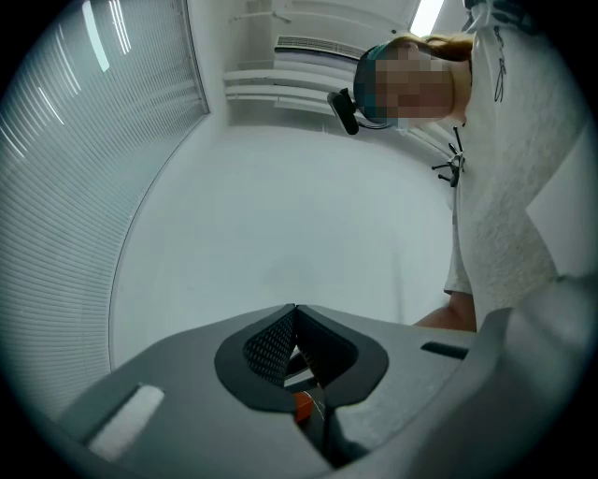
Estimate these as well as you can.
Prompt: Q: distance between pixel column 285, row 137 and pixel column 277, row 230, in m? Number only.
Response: 1.035

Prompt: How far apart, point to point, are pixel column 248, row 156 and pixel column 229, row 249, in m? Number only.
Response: 0.836

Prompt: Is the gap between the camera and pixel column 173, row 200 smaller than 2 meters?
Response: yes

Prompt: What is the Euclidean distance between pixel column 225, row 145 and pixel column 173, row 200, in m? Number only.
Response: 0.743

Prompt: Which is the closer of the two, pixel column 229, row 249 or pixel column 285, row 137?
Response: pixel column 229, row 249

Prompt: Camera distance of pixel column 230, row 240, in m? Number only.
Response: 0.831

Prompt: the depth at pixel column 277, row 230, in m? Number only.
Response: 0.879

